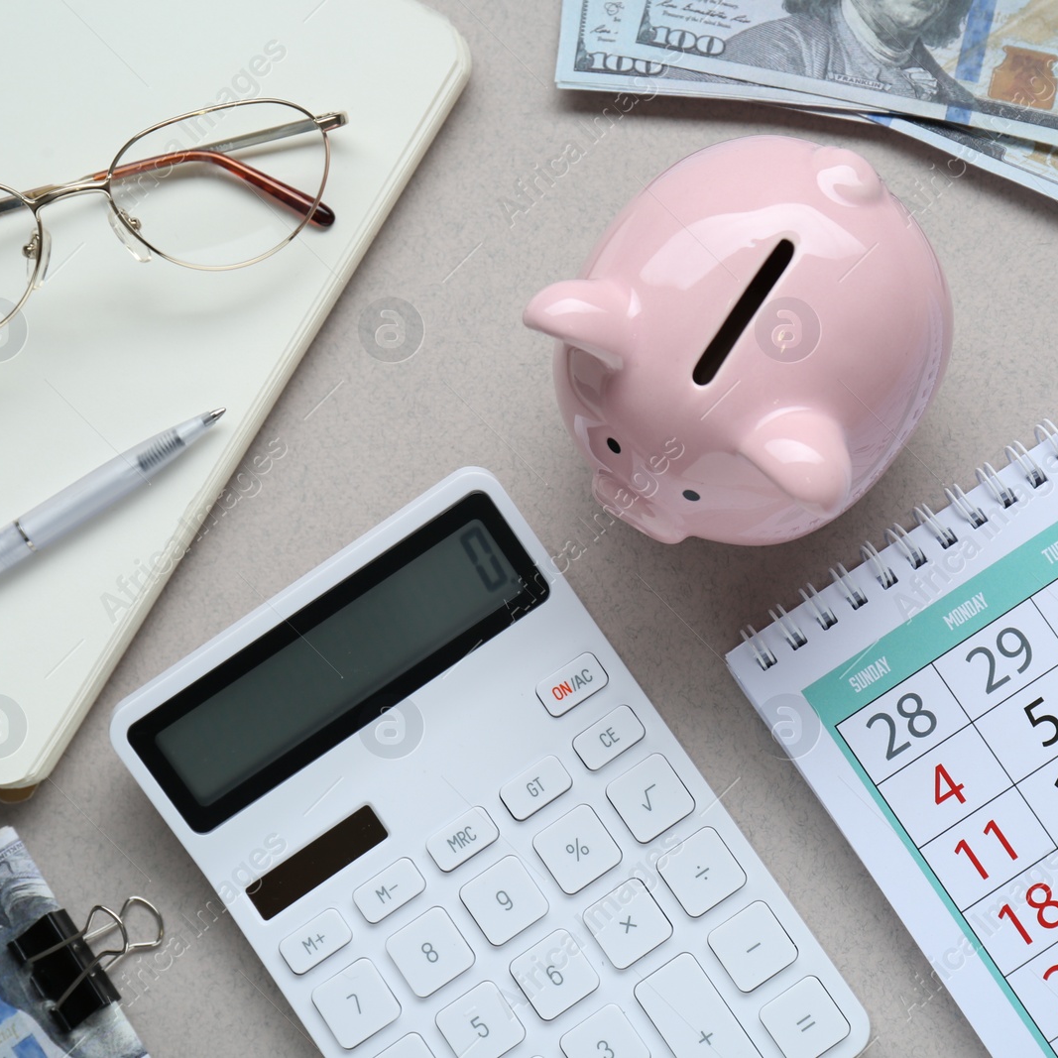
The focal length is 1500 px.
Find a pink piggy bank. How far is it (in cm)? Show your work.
Pixel: (749, 343)
Endpoints: (613, 511), (880, 177)
Span in the image = √((880 - 613)² + (511 - 177)²) = 428 px
Actual span ≈ 9.1 cm
Depth = focal length × actual span / span in the image = 1500 × 9.1 / 428 = 31.9 cm
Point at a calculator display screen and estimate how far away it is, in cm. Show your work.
Pixel: (340, 661)
Endpoints: (162, 782), (518, 541)
Span in the image = √((518 - 162)² + (782 - 541)²) = 430 px
Actual span ≈ 10.7 cm
Depth = focal length × actual span / span in the image = 1500 × 10.7 / 430 = 37.3 cm
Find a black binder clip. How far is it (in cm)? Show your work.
Pixel: (78, 960)
Endpoints: (39, 989), (154, 906)
Span in the image = √((154 - 39)² + (989 - 906)²) = 142 px
Actual span ≈ 3.6 cm
Depth = focal length × actual span / span in the image = 1500 × 3.6 / 142 = 38.0 cm
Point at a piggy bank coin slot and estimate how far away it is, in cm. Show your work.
Pixel: (743, 312)
Endpoints: (697, 384), (788, 241)
Span in the image = √((788 - 697)² + (384 - 241)²) = 169 px
Actual span ≈ 3.6 cm
Depth = focal length × actual span / span in the image = 1500 × 3.6 / 169 = 32.0 cm
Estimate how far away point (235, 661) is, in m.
0.372
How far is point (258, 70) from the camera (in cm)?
39.2
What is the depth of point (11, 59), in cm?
39.0
